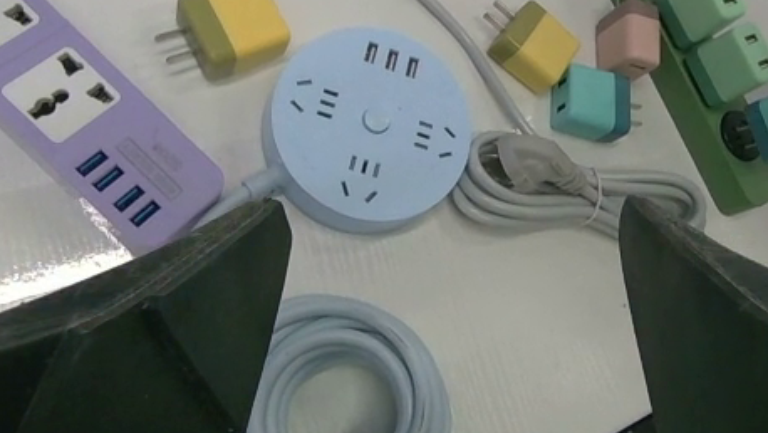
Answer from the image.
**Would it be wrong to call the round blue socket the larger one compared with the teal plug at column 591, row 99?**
No

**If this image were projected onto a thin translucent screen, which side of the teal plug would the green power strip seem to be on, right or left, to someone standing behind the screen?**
Left

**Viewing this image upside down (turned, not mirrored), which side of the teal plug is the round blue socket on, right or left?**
Right

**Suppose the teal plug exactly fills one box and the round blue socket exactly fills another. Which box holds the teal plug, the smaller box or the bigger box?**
The smaller box

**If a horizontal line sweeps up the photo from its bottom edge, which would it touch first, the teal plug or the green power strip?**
The green power strip

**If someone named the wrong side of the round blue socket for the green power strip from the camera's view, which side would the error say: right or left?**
Left

